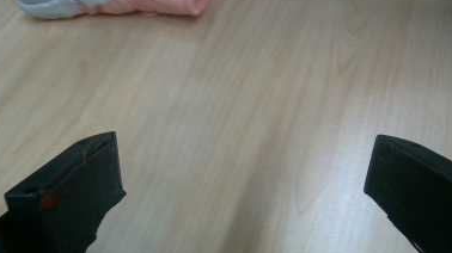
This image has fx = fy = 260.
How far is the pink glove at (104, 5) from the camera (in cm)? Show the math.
Actual size: about 18.2 cm
Endpoints: (19, 5), (206, 5)
Size in pixels = 206 - 19 = 187 px
Distance = focal length * actual size / size in pixels = 260 * 18.2 / 187 = 25.3 cm
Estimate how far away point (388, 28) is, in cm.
24.0
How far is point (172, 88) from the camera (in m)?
0.226
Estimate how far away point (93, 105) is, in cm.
22.4
